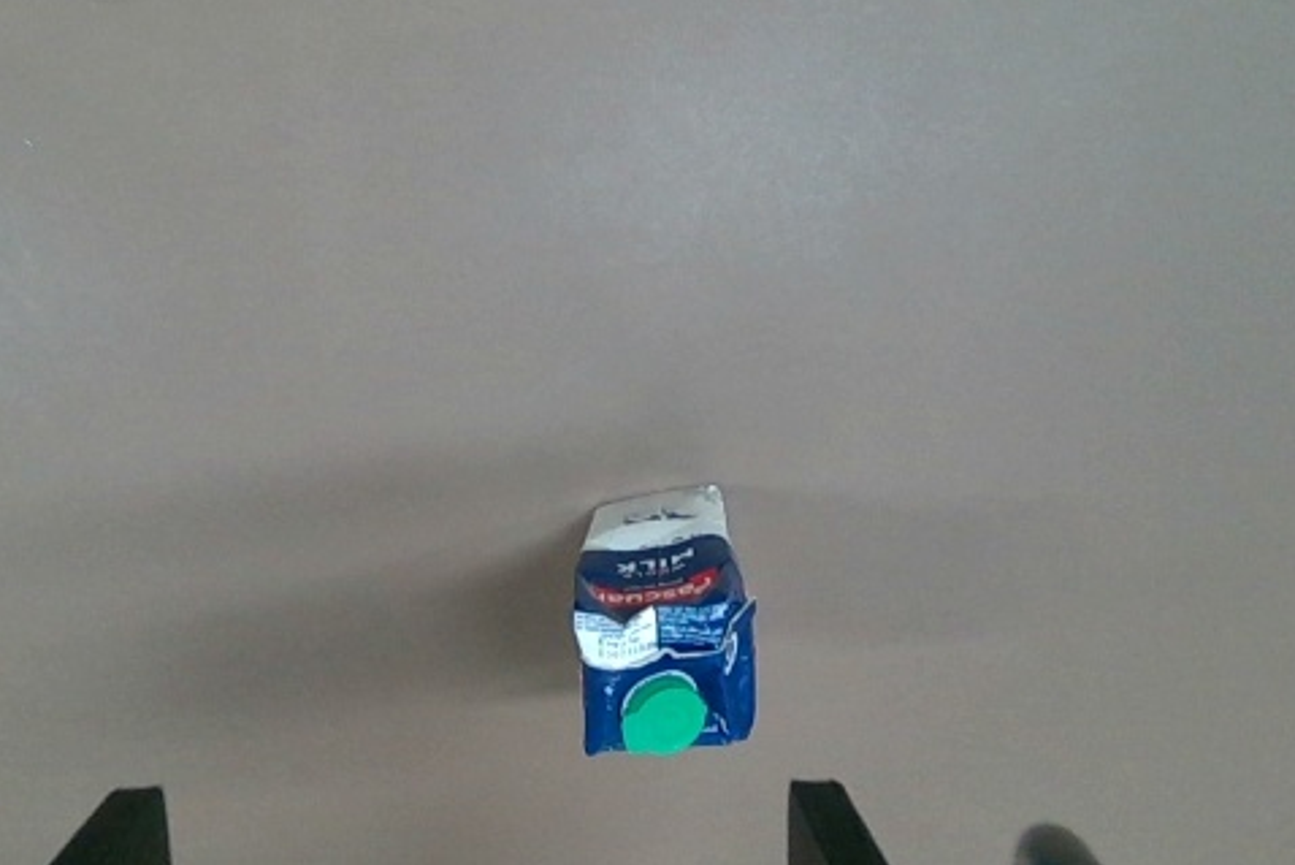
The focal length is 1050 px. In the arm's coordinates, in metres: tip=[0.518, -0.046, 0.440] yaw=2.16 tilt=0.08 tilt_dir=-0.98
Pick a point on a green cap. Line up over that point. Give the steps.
Green cap: pixel (665, 714)
Where the gripper would land: (584, 434)
Error right in the picture: about 0.038 m
Error up in the picture: about -0.084 m
Picture right, in the arm's axes = (cos(yaw), sin(yaw)) = (cos(2.16), sin(2.16)) = (-0.556, 0.831)
Picture up, in the arm's axes = (-sin(yaw), cos(yaw)) = (-0.831, -0.556)
Move = error right * picture right + error up * picture up = 0.038 * (-0.556, 0.831) + (-0.084) * (-0.831, -0.556) = (0.049, 0.078) m
Target = tip + move = (0.518, -0.046) + (0.049, 0.078) = (0.567, 0.032) m
Distance to move = sqrt(0.049^2 + 0.078^2) = 0.092 m
Lined up before moving (within 0.02 m)? 0.092 >= 0.02, so no
